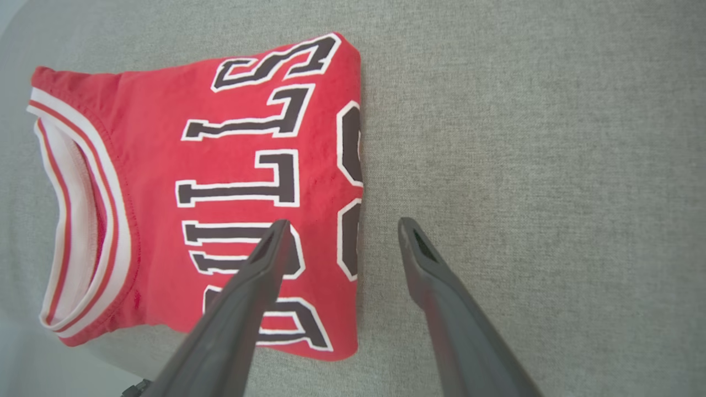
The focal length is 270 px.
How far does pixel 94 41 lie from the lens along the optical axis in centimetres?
25.1

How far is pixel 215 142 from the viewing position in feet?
0.439

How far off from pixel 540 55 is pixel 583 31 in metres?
0.025

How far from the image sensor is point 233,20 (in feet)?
0.646

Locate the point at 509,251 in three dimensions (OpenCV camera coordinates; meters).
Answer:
(0.076, 0.016, 0.131)

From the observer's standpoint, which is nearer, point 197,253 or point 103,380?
point 197,253

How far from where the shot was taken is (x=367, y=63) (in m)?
0.159

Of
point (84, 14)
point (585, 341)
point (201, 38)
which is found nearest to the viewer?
point (585, 341)

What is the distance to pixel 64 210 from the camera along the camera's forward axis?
165 millimetres

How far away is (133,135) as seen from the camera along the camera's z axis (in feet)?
0.502

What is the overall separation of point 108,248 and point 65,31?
310 mm

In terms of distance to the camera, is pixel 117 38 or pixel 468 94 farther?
pixel 117 38

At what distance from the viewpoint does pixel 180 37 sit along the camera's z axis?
210mm

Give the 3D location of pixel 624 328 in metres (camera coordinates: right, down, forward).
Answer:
(0.123, 0.050, 0.117)

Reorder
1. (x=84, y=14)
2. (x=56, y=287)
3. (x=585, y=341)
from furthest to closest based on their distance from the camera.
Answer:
(x=84, y=14), (x=56, y=287), (x=585, y=341)

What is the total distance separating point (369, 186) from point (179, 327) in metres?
0.137

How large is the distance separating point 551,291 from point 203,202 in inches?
6.79

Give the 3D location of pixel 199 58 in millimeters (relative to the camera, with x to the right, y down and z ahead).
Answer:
(-115, -120, 198)

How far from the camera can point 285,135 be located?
0.419ft

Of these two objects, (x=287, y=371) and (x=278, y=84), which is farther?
(x=287, y=371)

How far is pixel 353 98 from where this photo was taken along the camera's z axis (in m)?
0.140

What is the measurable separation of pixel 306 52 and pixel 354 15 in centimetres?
5.9

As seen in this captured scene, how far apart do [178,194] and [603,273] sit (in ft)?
0.680
